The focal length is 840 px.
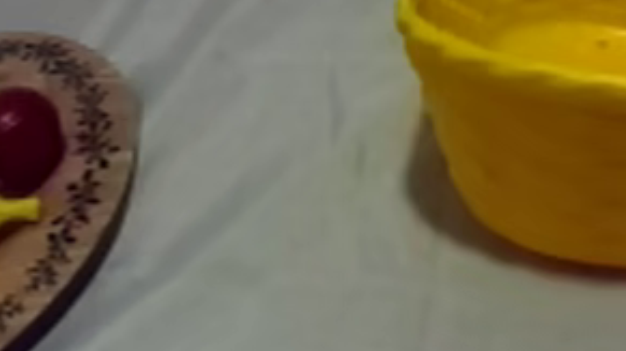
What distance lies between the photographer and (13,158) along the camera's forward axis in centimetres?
39.4

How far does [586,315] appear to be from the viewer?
317 mm

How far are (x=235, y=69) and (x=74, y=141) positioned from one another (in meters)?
0.103

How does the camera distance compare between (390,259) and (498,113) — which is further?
(390,259)

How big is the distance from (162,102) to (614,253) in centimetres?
26.0

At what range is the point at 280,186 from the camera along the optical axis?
397 mm

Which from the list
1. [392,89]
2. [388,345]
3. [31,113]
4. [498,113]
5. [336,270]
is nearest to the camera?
[498,113]

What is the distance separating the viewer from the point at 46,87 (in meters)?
0.473

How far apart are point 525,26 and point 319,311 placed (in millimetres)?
223

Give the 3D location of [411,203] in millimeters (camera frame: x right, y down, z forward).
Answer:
(45, 13, 379)

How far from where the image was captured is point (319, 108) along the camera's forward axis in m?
0.441

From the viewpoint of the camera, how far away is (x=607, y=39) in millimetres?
452

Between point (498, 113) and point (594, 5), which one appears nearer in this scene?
point (498, 113)

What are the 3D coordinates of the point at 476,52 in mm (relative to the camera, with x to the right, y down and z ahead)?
(54, -42, 276)

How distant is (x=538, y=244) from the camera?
0.334 m

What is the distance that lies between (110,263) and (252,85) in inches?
5.59

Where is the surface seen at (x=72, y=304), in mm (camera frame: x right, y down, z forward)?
(-107, 54, 355)

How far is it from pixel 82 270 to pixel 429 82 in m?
0.171

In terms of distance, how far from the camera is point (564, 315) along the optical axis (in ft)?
1.045

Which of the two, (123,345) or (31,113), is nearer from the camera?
(123,345)

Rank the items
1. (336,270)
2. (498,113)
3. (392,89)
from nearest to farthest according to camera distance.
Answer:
(498,113) < (336,270) < (392,89)

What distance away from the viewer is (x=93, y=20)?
545mm

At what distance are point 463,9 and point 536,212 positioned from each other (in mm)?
138
